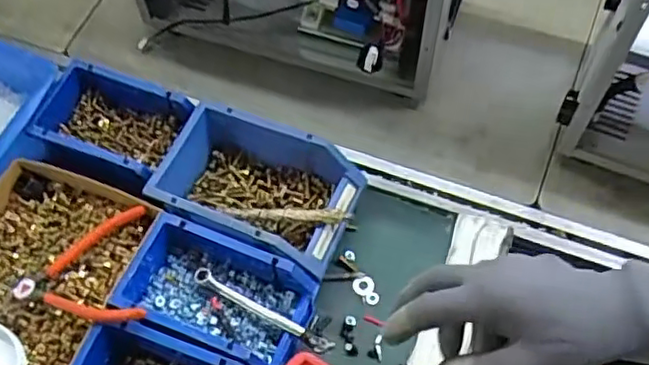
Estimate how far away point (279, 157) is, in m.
0.60
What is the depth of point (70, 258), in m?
0.57
